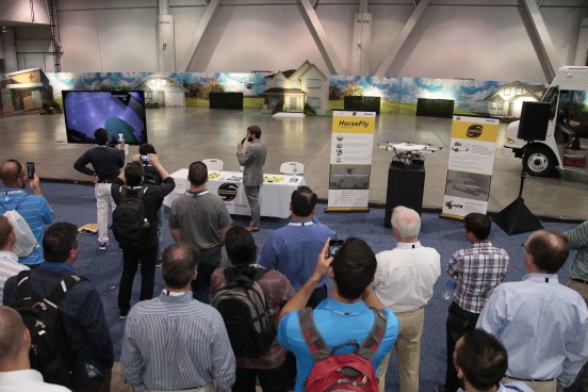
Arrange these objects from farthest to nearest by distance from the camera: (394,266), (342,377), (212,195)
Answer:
(212,195), (394,266), (342,377)

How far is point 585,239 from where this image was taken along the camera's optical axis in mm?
3900

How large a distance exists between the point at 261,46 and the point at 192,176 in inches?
1033

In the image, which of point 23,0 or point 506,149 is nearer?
point 506,149

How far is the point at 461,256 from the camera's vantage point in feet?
11.9

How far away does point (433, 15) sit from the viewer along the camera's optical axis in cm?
2632

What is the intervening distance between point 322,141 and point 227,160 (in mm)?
4915

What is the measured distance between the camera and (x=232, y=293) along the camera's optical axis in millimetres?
2740

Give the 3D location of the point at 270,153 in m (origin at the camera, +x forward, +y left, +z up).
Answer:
(14.56, 0.76, 1.32)

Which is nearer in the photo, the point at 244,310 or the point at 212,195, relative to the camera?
the point at 244,310

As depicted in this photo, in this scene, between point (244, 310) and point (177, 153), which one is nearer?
point (244, 310)

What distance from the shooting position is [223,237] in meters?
4.49

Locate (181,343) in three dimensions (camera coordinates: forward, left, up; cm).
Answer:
(252, 61, -80)

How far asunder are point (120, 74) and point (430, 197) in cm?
2426

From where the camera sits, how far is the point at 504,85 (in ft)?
78.3

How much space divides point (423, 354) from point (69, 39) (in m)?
33.0

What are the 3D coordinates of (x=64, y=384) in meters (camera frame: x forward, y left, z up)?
(2.78, 1.39, -1.14)

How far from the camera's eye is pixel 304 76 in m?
26.5

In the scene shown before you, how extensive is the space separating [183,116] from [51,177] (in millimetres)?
13361

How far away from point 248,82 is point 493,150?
2129 cm

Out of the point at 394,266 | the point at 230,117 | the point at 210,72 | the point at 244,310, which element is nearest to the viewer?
the point at 244,310

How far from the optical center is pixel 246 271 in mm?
2970

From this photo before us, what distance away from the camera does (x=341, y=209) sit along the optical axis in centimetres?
930
